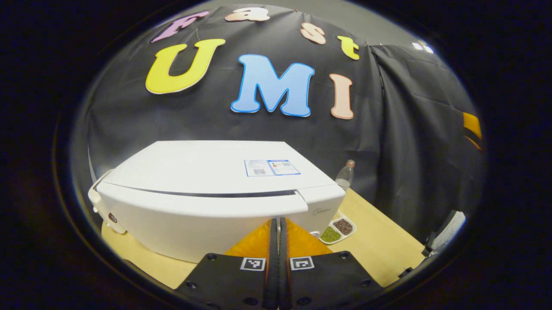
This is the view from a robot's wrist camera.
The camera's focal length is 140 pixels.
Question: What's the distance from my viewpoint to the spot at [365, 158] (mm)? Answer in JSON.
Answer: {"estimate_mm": 753}

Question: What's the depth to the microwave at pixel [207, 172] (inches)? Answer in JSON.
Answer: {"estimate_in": 7.6}

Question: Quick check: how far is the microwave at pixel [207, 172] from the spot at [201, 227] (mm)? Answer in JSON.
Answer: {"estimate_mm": 96}

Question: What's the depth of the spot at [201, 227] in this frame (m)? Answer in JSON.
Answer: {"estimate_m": 0.129}

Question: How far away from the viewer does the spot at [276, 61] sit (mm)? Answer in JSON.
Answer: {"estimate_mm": 473}

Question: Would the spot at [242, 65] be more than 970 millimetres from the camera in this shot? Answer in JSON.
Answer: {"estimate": false}

